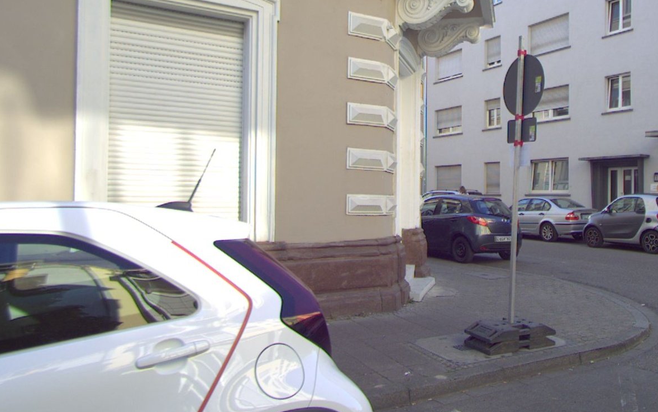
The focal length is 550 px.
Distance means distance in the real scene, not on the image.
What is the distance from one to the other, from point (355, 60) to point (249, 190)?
199cm

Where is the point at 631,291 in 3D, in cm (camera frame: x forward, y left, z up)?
(829, -480, -131)

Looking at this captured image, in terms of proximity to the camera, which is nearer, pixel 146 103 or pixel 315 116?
pixel 146 103

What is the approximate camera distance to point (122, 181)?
19.6 feet

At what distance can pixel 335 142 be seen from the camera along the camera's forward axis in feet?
21.9

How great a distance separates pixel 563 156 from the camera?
827 inches

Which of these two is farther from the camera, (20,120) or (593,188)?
(593,188)

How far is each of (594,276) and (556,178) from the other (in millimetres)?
12757

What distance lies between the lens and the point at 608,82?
65.8 feet

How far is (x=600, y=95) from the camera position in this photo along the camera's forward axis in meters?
19.1

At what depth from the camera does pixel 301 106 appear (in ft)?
21.3

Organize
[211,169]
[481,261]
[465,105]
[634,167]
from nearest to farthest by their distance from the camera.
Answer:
1. [211,169]
2. [481,261]
3. [634,167]
4. [465,105]

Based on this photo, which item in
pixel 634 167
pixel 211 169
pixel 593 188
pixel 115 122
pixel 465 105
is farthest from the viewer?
pixel 465 105

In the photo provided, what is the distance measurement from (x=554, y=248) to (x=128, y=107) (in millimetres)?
10938

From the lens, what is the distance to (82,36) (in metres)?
5.52

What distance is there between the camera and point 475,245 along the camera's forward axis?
11626 millimetres

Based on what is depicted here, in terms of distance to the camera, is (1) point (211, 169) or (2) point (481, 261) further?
(2) point (481, 261)

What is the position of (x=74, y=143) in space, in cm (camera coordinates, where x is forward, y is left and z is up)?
(551, 238, 58)

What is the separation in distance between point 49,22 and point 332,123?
3.00 metres

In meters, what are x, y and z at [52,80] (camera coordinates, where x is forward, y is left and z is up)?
(5.40, 2.54, 1.12)

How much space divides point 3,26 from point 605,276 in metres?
9.48

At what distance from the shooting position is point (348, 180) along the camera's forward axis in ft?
22.3

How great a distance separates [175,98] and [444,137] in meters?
22.7
